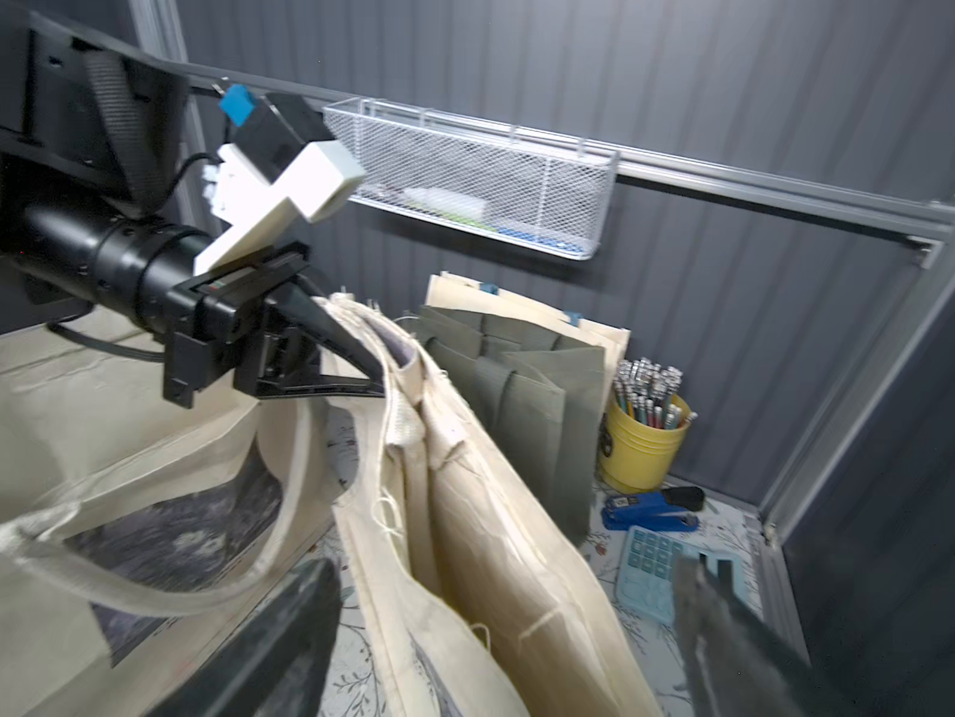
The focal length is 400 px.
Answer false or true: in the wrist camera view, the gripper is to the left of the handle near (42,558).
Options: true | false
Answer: false
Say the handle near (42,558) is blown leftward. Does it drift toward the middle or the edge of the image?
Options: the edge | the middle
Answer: the edge
